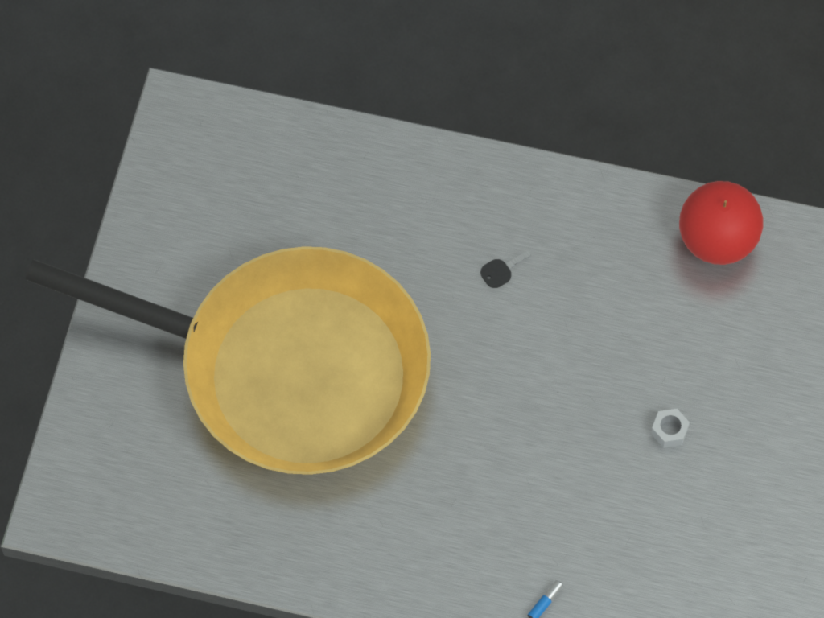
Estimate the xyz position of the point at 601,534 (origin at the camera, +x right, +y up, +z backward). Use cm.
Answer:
(18.2, -21.7, -284.7)

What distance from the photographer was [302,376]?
2911 millimetres

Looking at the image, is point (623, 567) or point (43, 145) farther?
point (43, 145)

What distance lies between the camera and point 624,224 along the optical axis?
9.777 ft

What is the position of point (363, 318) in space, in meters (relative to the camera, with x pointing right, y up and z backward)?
(-0.048, -0.009, -2.936)

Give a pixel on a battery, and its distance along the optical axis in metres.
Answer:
(545, 599), 2.810 metres

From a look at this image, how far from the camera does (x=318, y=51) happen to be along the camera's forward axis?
3.782 meters

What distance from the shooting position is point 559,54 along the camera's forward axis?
3778mm

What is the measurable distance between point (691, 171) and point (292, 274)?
0.913m

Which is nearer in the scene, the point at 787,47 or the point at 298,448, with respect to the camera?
the point at 298,448

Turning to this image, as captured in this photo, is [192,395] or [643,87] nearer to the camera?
[192,395]

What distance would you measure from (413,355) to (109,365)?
0.300m

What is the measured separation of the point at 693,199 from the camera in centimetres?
292.0

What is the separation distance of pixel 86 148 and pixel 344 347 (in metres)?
0.907

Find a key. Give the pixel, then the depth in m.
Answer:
[500, 270], 2.957 m

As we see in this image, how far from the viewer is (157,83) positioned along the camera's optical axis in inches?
119.99

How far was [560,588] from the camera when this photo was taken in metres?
2.817

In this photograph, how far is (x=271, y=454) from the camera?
9.443ft

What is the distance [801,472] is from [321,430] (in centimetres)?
46.8
